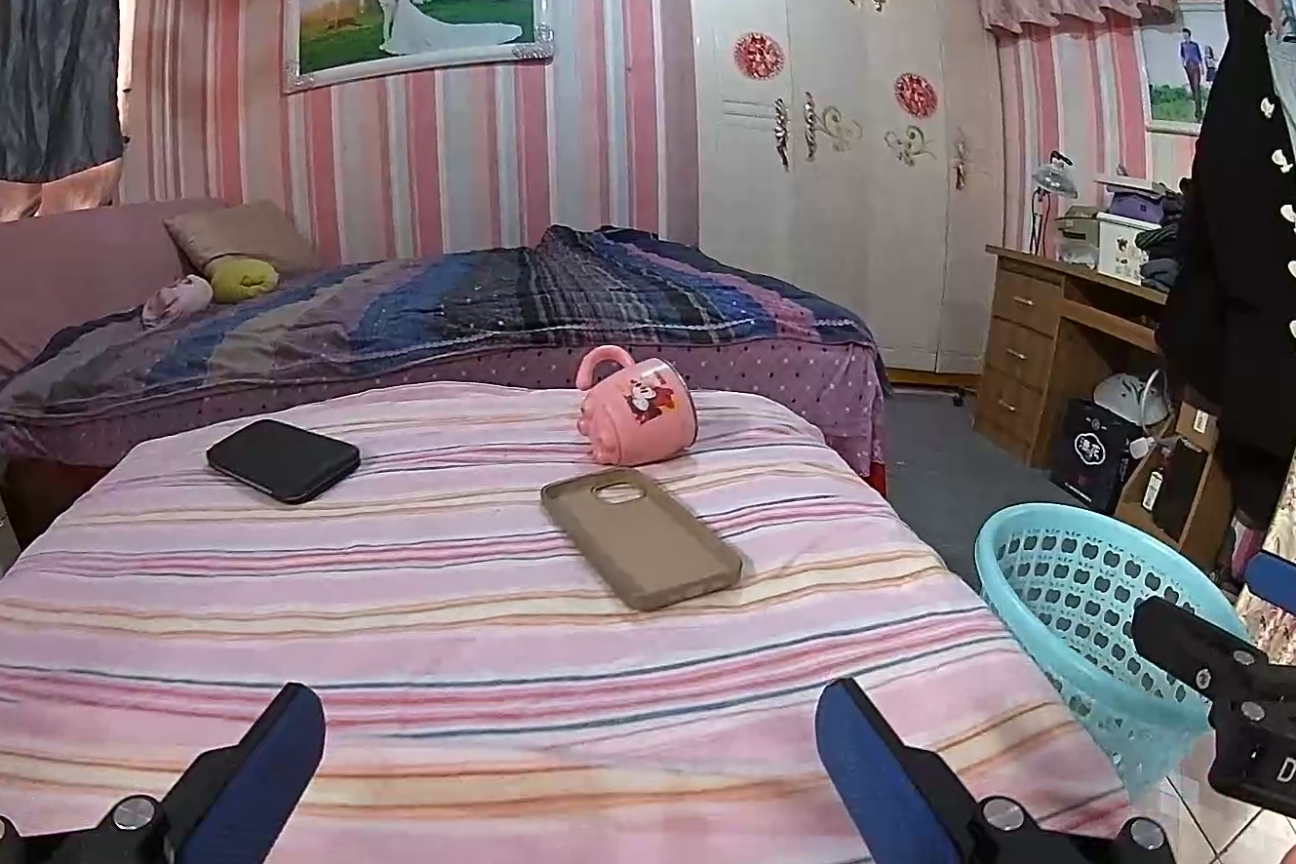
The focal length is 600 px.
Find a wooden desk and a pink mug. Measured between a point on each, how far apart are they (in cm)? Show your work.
Wooden desk: at (1055, 339), depth ≈ 143.0 cm
Pink mug: at (638, 417), depth ≈ 43.4 cm
Offset across the image ≈ 164.1 cm
Depth offset = 143.0 − 43.4 = 99.6 cm
Straight-line distance = √(offset across the image² + depth offset²) = √(164.1² + 99.6²) = 192.0 cm
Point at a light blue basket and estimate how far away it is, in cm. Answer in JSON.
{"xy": [1075, 603], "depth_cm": 37.8}
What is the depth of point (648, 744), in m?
0.233
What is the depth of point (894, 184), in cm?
200.8
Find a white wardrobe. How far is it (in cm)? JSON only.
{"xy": [841, 144], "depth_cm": 194.1}
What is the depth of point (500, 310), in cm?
104.6
